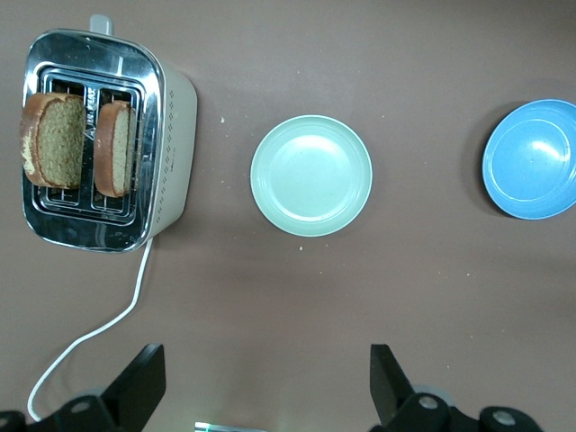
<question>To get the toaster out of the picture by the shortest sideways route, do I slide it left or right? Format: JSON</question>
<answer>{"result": "left"}</answer>
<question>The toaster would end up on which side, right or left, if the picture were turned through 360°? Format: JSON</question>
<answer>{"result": "left"}</answer>
